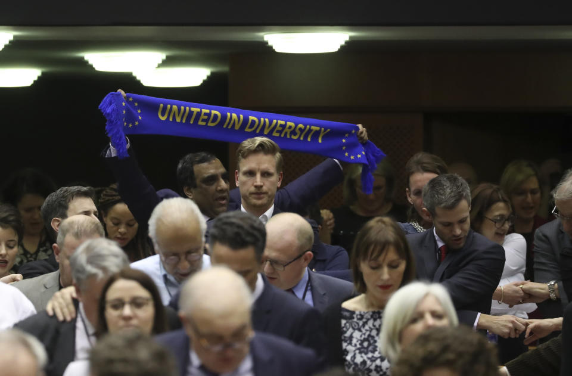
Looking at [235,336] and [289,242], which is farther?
[289,242]

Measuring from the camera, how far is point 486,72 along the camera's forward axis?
1686 centimetres

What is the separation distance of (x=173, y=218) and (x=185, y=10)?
487 centimetres

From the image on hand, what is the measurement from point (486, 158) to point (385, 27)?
22.0 ft

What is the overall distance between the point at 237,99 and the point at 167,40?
2.18 m

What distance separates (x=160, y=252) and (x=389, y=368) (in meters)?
1.21

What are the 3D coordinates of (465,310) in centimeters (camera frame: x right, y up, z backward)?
(88, -60, -971)

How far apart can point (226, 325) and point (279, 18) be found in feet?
23.1

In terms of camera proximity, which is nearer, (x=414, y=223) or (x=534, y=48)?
(x=414, y=223)

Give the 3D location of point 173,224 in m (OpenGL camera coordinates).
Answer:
(-0.46, -0.15, -8.08)

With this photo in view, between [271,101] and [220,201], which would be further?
[271,101]

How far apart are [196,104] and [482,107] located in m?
5.43

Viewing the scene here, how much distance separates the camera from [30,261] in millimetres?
12023

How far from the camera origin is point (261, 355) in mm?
6332

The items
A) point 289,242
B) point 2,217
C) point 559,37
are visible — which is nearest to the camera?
point 289,242

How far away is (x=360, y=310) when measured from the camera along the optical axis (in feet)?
26.1

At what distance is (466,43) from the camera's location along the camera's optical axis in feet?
51.3

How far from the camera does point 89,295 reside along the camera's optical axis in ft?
24.2

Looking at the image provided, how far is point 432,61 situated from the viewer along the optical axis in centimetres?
1683

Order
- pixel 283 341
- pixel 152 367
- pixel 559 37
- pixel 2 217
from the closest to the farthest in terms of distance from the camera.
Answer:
pixel 152 367 < pixel 283 341 < pixel 2 217 < pixel 559 37

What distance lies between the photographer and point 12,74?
18.9m

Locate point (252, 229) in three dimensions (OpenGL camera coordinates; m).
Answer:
(-0.13, -0.15, -7.44)

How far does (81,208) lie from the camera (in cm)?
1058
